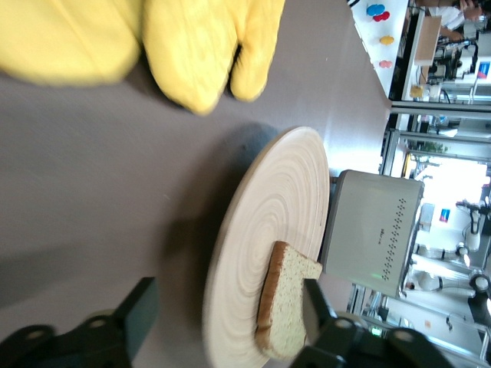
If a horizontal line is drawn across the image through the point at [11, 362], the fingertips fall above it.
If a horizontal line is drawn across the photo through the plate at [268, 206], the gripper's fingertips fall below it.
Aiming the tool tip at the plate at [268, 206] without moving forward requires 3.2 cm right and 2.9 cm up.
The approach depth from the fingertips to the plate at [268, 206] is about 15.4 cm.
